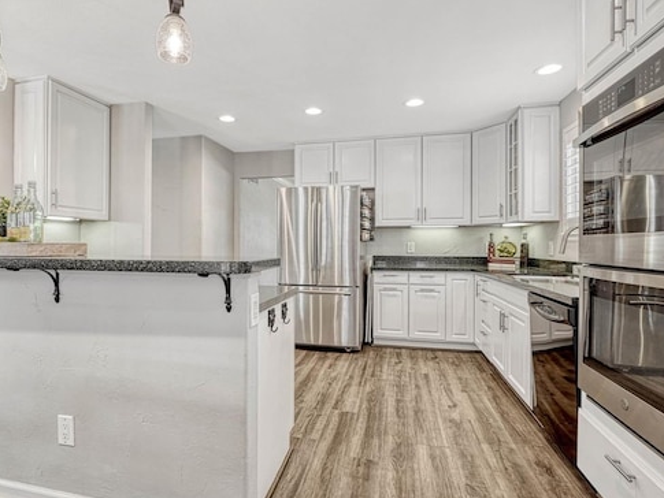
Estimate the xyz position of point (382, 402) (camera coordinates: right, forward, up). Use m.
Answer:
(0.36, 2.80, -1.13)

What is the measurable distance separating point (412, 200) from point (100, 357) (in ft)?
12.3

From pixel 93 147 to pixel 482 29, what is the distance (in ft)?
10.6

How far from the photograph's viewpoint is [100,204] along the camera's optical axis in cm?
329

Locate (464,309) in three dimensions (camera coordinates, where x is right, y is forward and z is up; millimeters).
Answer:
(1415, 4160, -654)

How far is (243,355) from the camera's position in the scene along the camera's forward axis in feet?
4.66

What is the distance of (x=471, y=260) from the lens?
4731mm

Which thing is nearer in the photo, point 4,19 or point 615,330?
point 615,330

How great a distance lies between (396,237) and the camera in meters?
4.93

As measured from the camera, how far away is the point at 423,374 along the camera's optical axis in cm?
347

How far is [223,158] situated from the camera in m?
5.09

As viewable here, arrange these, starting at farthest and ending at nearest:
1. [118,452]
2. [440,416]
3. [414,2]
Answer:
[440,416] > [414,2] > [118,452]

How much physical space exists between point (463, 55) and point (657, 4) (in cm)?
144

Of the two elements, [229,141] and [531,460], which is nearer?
[531,460]

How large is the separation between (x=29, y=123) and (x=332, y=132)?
2884 millimetres

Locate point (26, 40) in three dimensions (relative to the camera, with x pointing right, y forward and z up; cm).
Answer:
(-198, 226, 135)

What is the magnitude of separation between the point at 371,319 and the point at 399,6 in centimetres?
319

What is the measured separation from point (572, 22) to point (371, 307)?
3.07 m

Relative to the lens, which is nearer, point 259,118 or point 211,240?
point 259,118

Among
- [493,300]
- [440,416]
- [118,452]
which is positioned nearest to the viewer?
[118,452]

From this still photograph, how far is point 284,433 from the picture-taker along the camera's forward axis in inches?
76.3

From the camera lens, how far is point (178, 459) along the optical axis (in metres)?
1.48

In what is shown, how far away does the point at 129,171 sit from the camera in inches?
132
